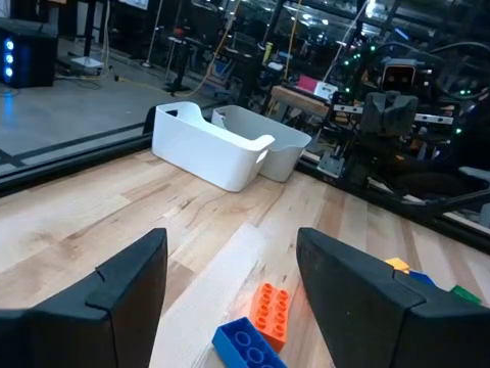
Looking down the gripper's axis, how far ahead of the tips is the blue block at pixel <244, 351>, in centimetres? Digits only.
9.3
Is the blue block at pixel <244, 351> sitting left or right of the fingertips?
right
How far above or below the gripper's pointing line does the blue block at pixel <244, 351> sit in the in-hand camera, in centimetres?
down by 14.4
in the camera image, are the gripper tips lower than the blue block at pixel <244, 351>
no
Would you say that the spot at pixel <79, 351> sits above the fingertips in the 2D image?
no
